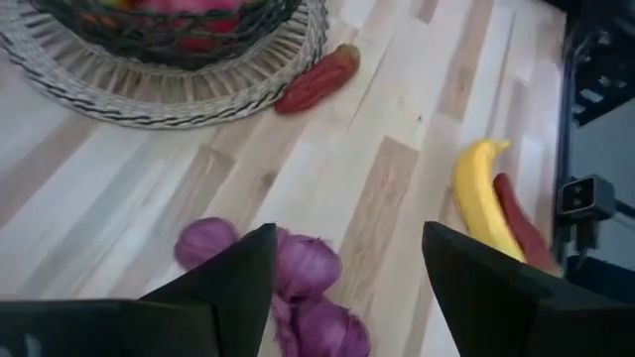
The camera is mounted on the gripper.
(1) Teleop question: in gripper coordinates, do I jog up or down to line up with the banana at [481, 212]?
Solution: Go down.
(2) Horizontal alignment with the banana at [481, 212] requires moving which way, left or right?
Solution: The answer is right.
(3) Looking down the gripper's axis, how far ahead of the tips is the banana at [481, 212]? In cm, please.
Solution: 20.9 centimetres more.
